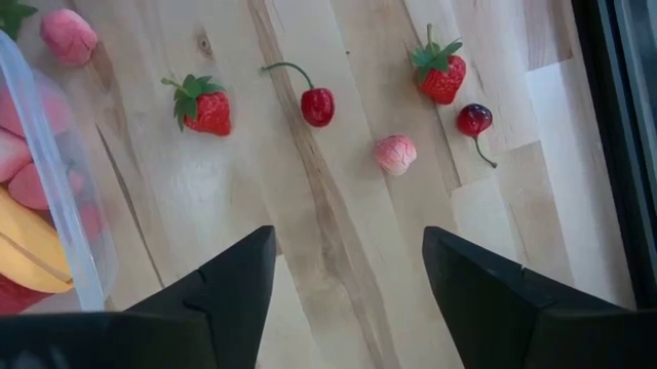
Prompt: Does the strawberry at (201, 109) fall outside a 3.5 inches radius around the gripper's fingertips? Answer yes or no.
Response: Yes

Prompt: Going from the strawberry at (201, 109) to the stem at (283, 63), what are the camera-frame left/right, up/down and forward/back distances?
Response: 1.8 inches to the right, 1.5 inches up, 1.2 inches forward

